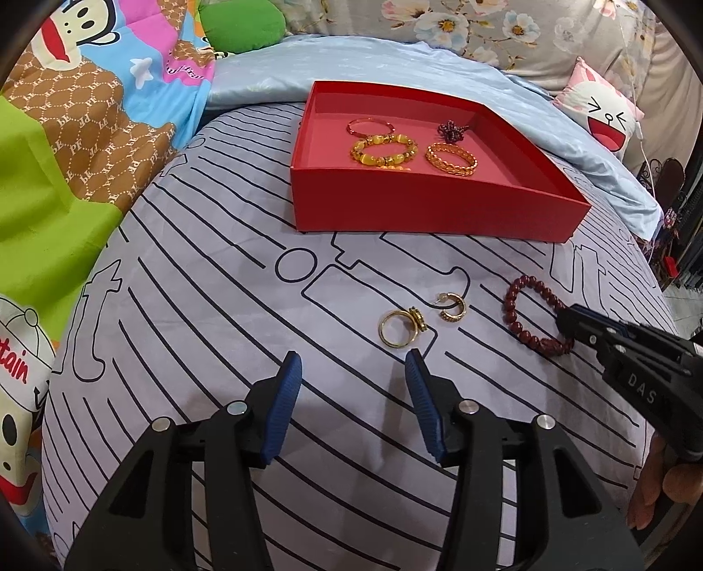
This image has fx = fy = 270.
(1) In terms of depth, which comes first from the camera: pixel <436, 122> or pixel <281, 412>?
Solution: Pixel <281, 412>.
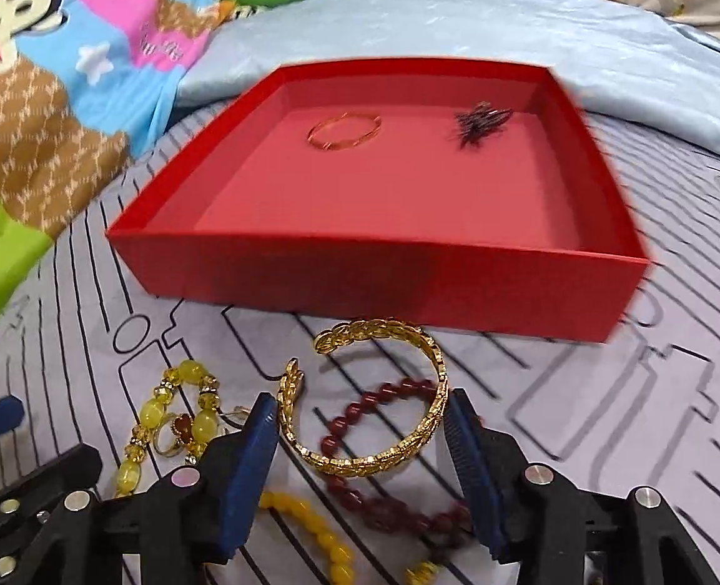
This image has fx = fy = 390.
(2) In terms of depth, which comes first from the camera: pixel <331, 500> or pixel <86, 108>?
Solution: Pixel <331, 500>.
